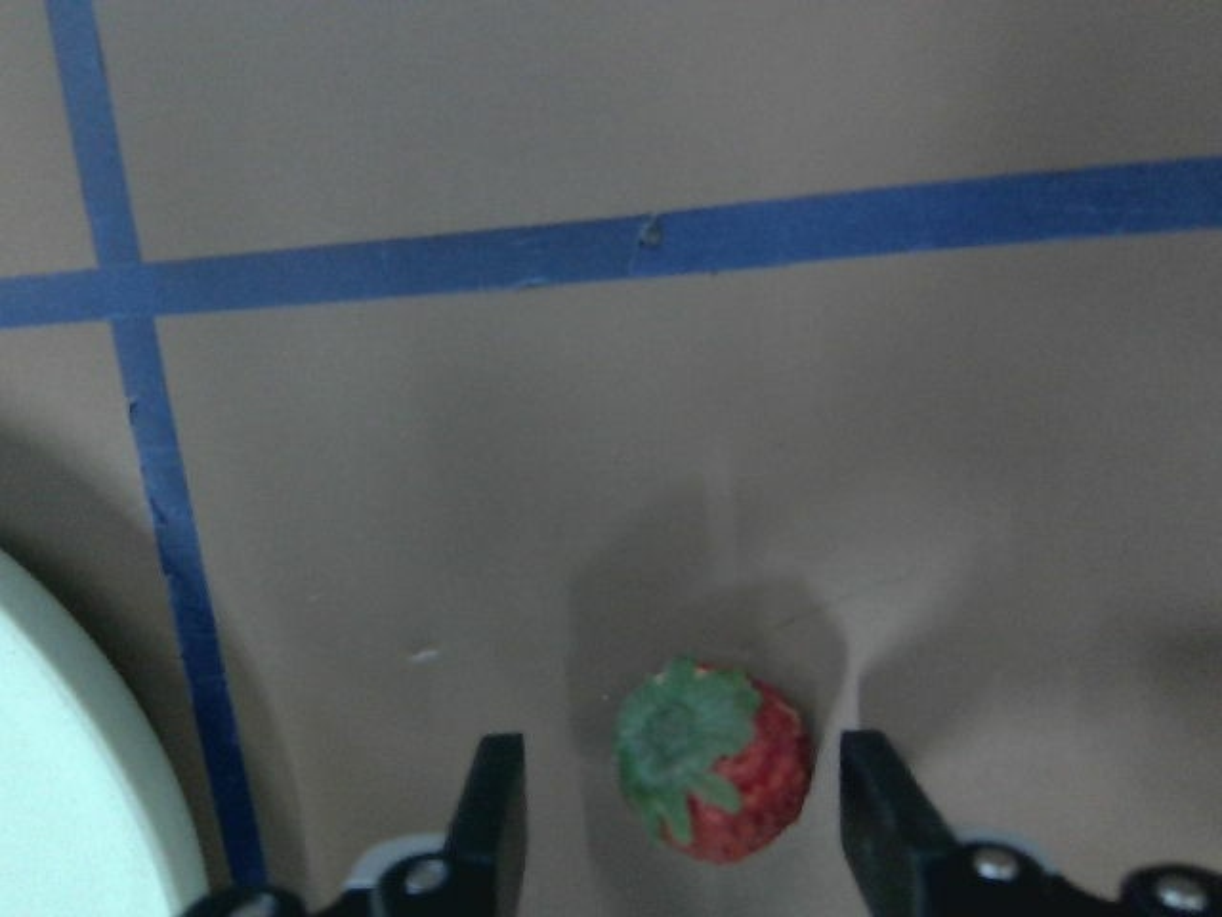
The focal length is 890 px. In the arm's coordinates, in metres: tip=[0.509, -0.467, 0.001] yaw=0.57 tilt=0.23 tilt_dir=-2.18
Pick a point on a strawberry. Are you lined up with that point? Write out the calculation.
Strawberry: at (715, 753)
Going straight down, the gripper lands at: (681, 780)
Error right in the image ≈ 0.009 m
Error up in the image ≈ 0.019 m
Image right, in the arm's axes = (cos(yaw), sin(yaw)) = (cos(0.57), sin(0.57)) = (0.842, 0.540)
Image up, in the arm's axes = (-sin(yaw), cos(yaw)) = (-0.540, 0.842)
Move = error right × image right + error up × image up = 0.009 × (0.842, 0.540) + 0.019 × (-0.540, 0.842) = (-0.003, 0.021) m
New position = tip + move = (0.509, -0.467) + (-0.003, 0.021) = (0.506, -0.446) m
Length of the move = √((-0.003)² + 0.021²) = 0.021 m
Lined up (within 0.02 m)? 0.021 ≥ 0.02, so no
